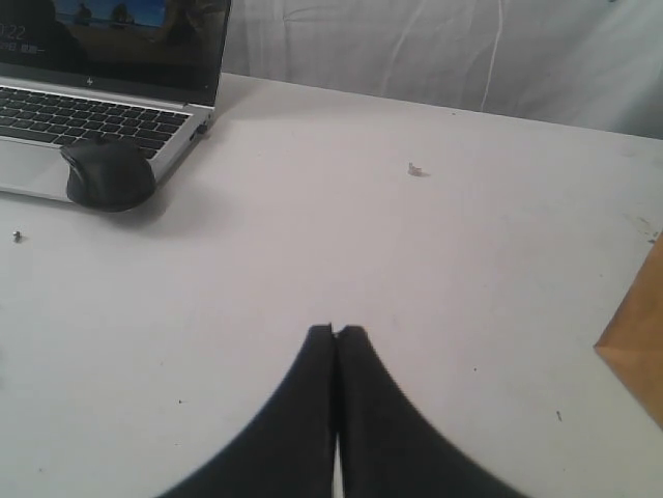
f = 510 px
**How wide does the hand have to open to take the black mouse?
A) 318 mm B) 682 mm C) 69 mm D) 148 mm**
C

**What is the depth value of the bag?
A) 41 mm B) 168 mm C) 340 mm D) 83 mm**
C

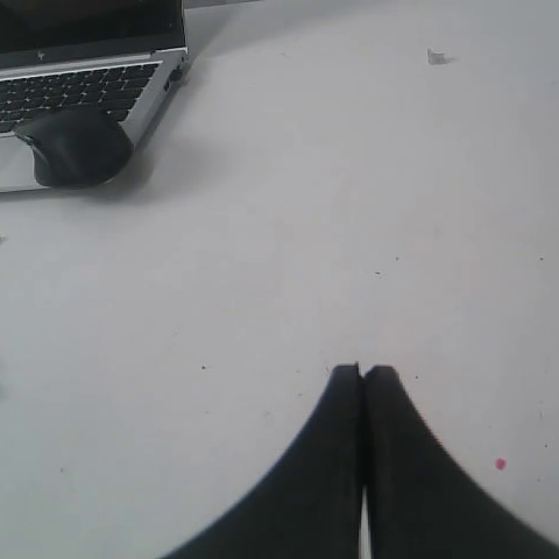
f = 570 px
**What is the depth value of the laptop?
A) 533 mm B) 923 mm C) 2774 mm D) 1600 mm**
A

